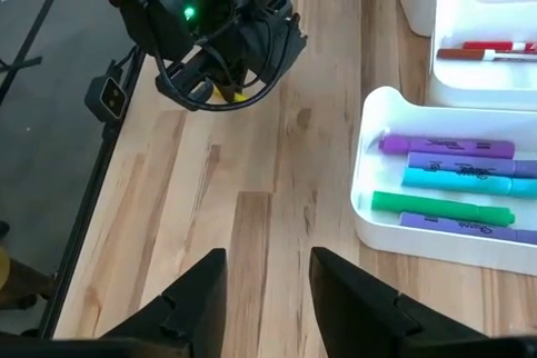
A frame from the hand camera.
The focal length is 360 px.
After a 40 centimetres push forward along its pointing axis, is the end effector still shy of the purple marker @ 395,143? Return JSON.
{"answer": false}

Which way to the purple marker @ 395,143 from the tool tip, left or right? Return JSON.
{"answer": "right"}

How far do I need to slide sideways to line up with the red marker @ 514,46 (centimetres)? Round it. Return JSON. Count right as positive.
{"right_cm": 29}

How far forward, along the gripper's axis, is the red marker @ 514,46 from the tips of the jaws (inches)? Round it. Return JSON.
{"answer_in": 13}

